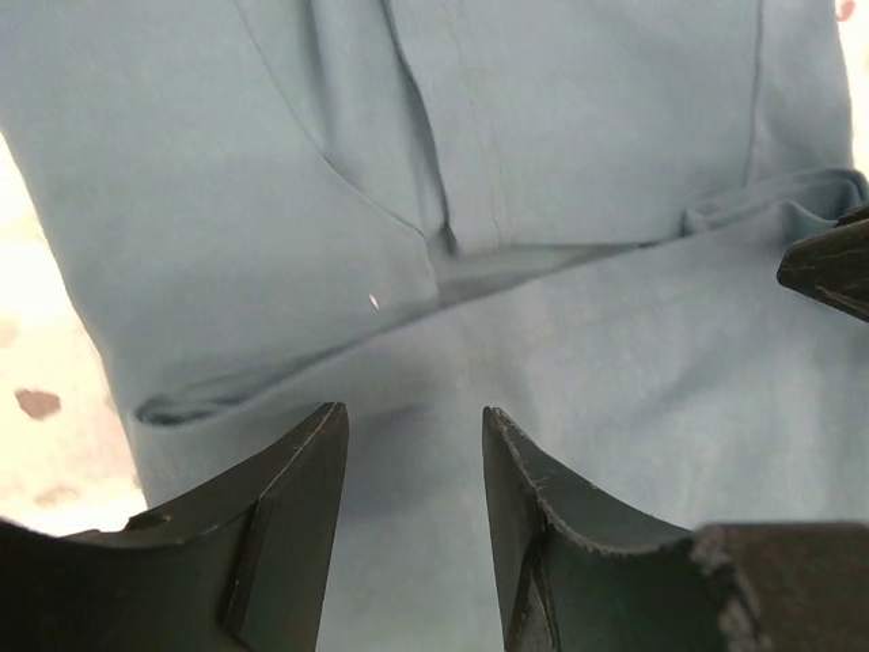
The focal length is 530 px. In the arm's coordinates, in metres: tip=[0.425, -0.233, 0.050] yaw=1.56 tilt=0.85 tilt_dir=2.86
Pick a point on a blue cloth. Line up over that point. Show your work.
Blue cloth: at (421, 213)
Where the gripper would land: (393, 402)
Gap right in the image ≈ 0.011 m
Gap up in the image ≈ 0.063 m
Image right, in the arm's axes = (cos(yaw), sin(yaw)) = (cos(1.56), sin(1.56)) = (0.011, 1.000)
Image up, in the arm's axes = (-sin(yaw), cos(yaw)) = (-1.000, 0.011)
Move = gap right × image right + gap up × image up = 0.011 × (0.011, 1.000) + 0.063 × (-1.000, 0.011) = (-0.063, 0.012) m
New position = tip + move = (0.425, -0.233) + (-0.063, 0.012) = (0.362, -0.221) m
Distance to move = √((-0.063)² + 0.012²) = 0.064 m
Already lined up (within 0.02 m)? 0.064 ≥ 0.02, so no
